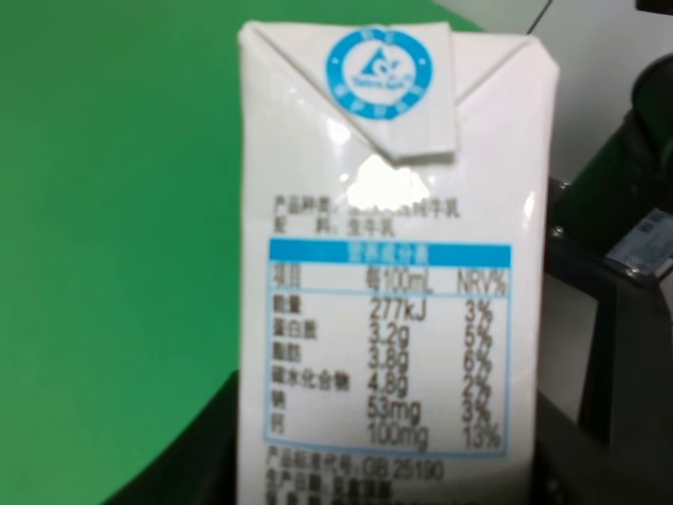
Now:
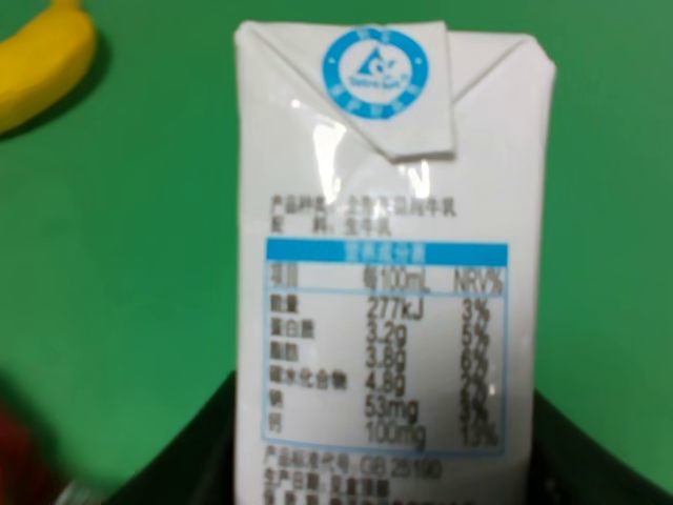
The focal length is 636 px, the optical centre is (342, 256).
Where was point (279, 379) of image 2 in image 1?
moved
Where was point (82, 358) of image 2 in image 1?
out of view
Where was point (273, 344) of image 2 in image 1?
moved
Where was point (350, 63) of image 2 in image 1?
moved
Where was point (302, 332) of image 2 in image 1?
moved
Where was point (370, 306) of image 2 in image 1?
moved
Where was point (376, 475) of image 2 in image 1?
moved
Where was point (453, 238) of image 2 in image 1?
moved
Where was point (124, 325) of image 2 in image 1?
out of view
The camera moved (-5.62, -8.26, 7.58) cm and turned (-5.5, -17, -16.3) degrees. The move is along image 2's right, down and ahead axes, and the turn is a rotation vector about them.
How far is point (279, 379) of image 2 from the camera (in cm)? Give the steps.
In image 1: it moved, so can't triangulate
Estimated depth ≈ 8.0 cm
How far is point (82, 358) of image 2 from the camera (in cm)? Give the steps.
In image 1: out of view, so can't triangulate
Estimated depth ≈ 26.0 cm
